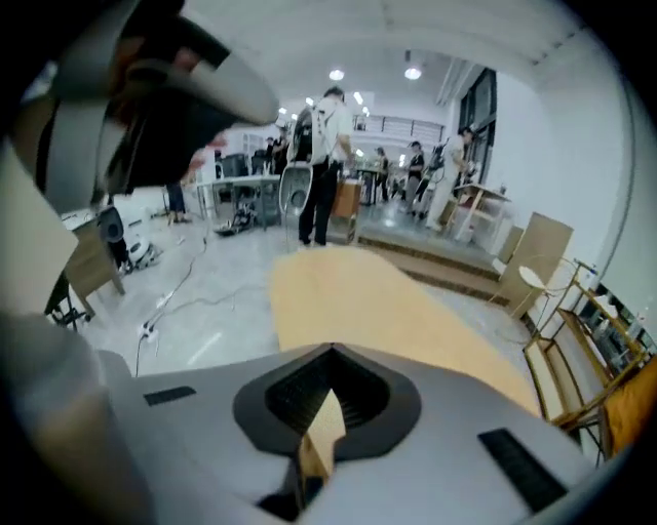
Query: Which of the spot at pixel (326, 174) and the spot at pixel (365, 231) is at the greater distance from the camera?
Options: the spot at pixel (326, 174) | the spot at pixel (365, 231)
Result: the spot at pixel (365, 231)
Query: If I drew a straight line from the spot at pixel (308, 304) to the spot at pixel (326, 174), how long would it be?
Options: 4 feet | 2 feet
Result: 4 feet
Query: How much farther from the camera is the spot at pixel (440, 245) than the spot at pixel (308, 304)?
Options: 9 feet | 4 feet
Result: 4 feet
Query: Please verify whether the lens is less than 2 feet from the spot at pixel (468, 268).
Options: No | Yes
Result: No
